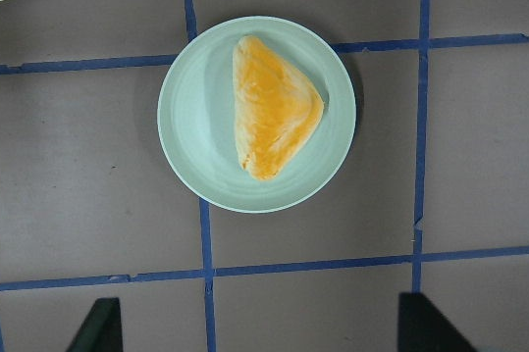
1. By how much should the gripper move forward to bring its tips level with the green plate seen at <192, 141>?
31.3 cm or so.
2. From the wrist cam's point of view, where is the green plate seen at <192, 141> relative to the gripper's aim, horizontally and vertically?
Roughly 4.6 cm to the left and 2.5 cm up.
